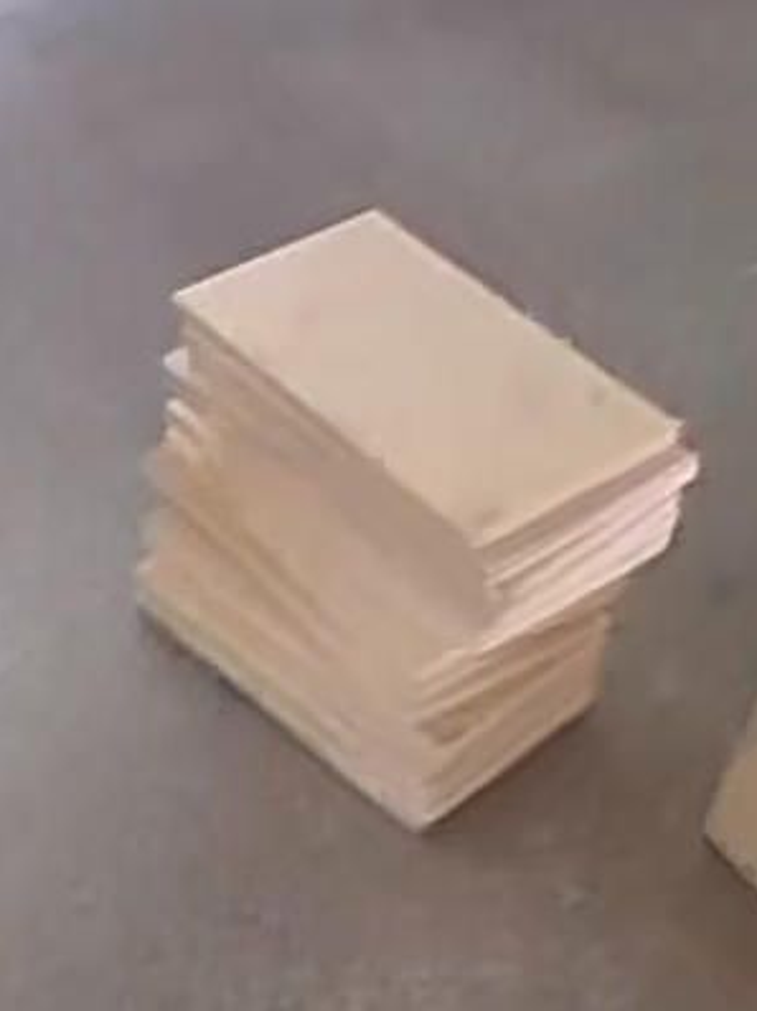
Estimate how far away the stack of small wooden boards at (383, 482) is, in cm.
82.0
